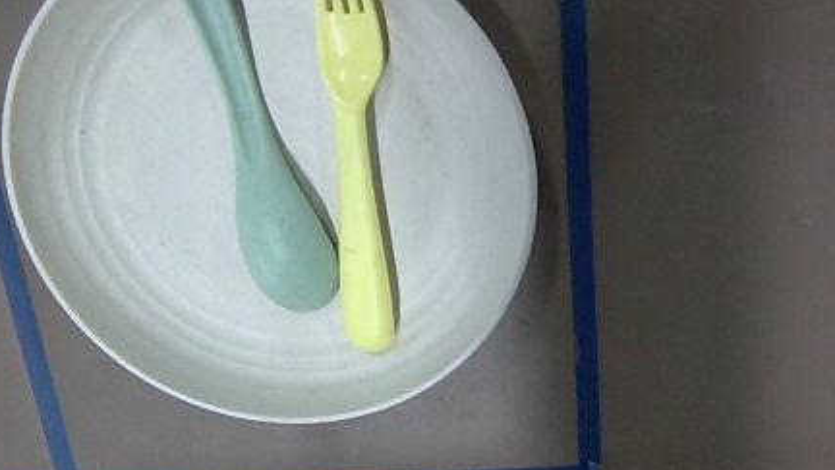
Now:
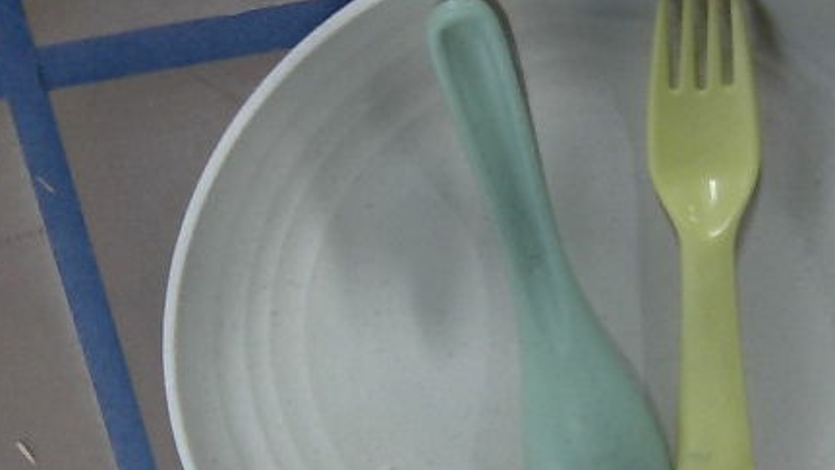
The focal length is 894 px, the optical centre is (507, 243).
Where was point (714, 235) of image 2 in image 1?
[354, 107]
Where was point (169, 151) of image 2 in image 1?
[18, 22]
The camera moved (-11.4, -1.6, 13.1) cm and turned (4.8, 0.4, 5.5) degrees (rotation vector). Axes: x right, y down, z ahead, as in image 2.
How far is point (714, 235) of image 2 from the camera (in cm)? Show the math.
Same point in image 1: (354, 107)
Lens distortion: small
With the camera's turn undone = (354, 107) rotated by (-4.8, -0.4, -5.5) degrees = (340, 198)
Shift in x = 340 - 714 = -374 px
Pixels from centre = 340 - 507 = -167 px
Depth = (focal length * move right - pixels from centre * move ahead) / shift = (894 * (-11.4) - (-167) * 13.1) / (-374) = (-10191.6 - (-2187.7)) / (-374) = -8003.9 / (-374) = 21.4 cm
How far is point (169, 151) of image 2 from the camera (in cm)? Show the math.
Same point in image 1: (18, 22)
Lens distortion: small
With the camera's turn undone = (18, 22) rotated by (-4.8, -0.4, -5.5) degrees = (2, 147)
Shift in x = 2 - 169 = -167 px
Pixels from centre = 2 - 507 = -505 px
Depth = (focal length * move right - pixels from centre * move ahead) / shift = (894 * (-11.4) - (-505) * 13.1) / (-167) = (-10191.6 - (-6615.5)) / (-167) = -3576.1 / (-167) = 21.4 cm
